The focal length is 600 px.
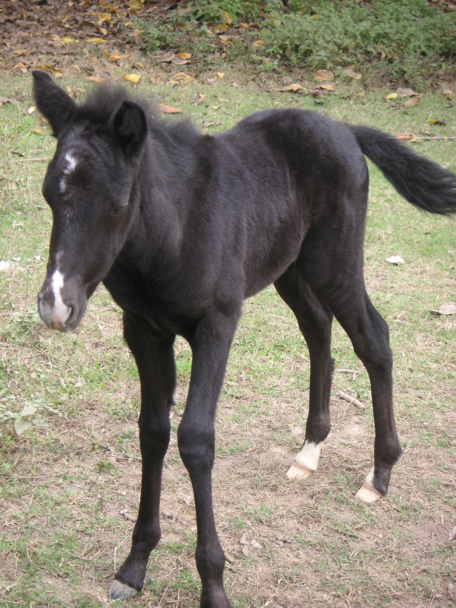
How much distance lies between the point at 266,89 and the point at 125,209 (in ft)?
26.0

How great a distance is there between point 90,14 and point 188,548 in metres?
10.6

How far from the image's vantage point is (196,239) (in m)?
2.46

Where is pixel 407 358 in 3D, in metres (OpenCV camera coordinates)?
(1.39, 0.42, 4.61)

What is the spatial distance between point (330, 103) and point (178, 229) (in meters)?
7.38

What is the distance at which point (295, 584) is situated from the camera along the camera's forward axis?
2.82 metres

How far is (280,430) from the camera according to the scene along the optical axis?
13.1 feet

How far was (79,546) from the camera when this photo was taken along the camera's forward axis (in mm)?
2924

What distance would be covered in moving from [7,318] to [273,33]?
26.1 feet

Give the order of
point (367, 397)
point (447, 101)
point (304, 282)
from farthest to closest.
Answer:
1. point (447, 101)
2. point (367, 397)
3. point (304, 282)

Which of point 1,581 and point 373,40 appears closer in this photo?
point 1,581

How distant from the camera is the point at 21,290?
4.66m

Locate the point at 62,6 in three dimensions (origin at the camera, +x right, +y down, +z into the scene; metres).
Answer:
(-3.13, -5.63, 11.30)

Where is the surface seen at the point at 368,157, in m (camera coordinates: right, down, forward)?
(0.82, -0.85, 3.45)

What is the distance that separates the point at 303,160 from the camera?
10.1 feet

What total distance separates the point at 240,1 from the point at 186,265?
32.9 ft

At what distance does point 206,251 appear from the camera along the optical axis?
8.11 feet

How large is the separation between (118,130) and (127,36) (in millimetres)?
9335

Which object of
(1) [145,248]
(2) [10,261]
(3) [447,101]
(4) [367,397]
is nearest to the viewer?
(1) [145,248]

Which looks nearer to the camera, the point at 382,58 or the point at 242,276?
the point at 242,276

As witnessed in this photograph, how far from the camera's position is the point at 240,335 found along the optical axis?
15.9 ft

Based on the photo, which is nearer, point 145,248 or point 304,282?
point 145,248

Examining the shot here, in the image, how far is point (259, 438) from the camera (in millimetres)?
3883
